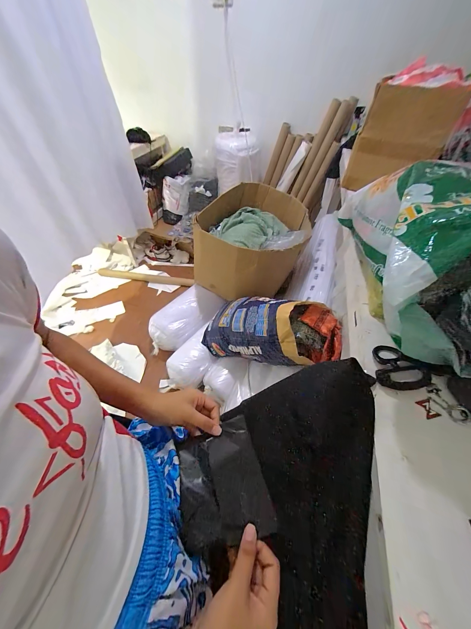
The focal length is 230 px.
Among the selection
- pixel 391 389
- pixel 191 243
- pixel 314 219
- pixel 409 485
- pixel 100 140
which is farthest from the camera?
pixel 191 243

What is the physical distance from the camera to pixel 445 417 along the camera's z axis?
380 millimetres

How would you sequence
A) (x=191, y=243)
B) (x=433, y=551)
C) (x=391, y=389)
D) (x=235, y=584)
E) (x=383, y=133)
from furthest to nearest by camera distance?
(x=191, y=243) > (x=383, y=133) > (x=391, y=389) > (x=433, y=551) > (x=235, y=584)

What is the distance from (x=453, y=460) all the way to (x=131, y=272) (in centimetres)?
202.4

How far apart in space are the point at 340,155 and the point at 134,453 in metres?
1.688

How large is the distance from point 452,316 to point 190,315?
120.3cm

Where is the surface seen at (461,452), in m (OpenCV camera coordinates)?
(0.344, 0.210, 0.347)

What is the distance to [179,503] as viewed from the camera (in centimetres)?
29.4

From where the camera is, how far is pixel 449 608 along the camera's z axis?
9.76 inches

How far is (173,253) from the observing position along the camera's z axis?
1985 mm

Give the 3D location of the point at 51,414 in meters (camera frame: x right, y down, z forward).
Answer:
(-0.136, 0.073, 0.166)

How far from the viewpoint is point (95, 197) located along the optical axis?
144.2cm

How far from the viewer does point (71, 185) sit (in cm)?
136.1

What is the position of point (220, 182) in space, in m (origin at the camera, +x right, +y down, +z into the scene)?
(-0.118, -0.991, 1.695)

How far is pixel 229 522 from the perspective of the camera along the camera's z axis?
0.286 meters

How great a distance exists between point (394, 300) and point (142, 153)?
79.99 inches

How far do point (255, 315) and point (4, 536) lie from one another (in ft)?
2.793

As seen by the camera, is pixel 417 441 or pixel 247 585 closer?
pixel 247 585

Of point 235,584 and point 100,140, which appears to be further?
point 100,140

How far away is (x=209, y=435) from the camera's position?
347mm

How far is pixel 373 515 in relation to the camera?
30.7cm

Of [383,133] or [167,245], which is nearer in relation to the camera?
[383,133]

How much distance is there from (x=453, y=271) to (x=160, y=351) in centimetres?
137.0
